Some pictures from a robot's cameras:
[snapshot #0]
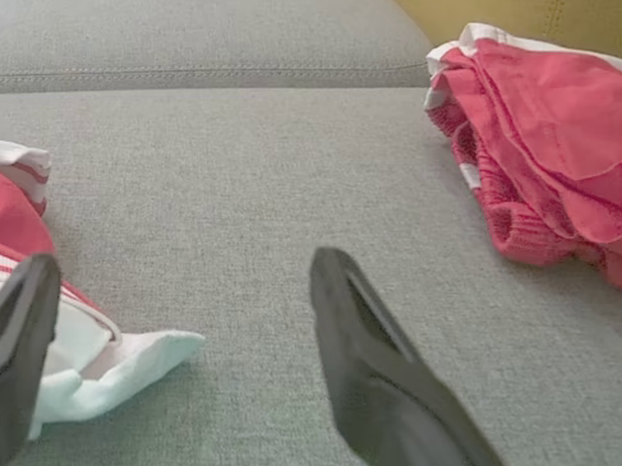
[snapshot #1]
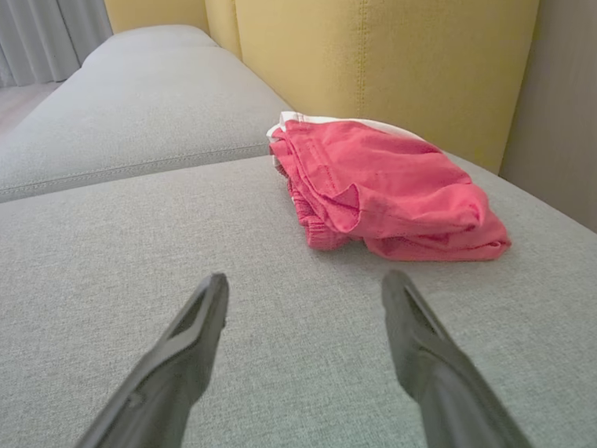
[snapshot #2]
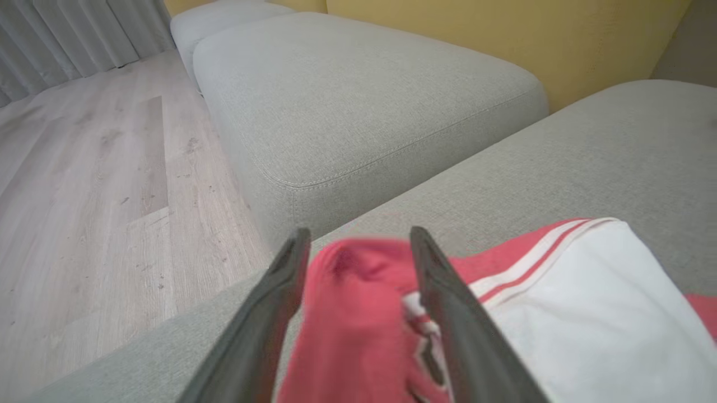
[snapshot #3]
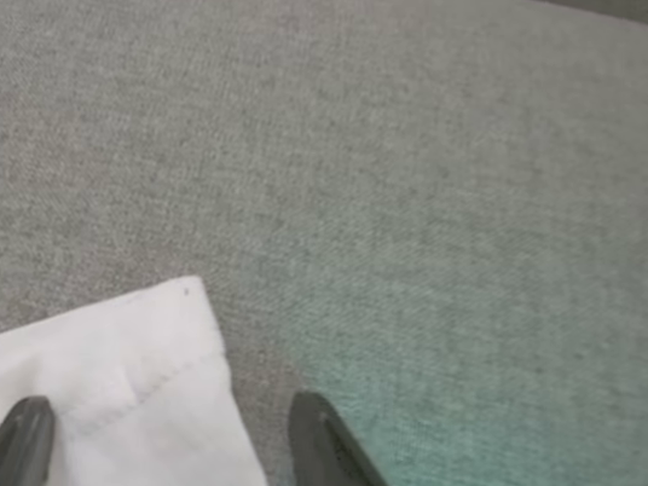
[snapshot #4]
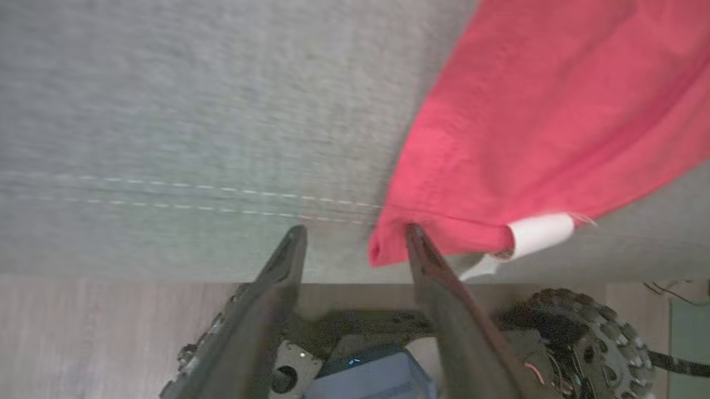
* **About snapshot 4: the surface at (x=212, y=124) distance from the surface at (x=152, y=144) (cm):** 2
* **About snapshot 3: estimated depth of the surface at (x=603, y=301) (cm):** 13
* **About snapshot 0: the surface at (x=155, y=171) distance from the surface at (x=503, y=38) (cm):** 18
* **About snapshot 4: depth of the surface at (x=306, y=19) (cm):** 8
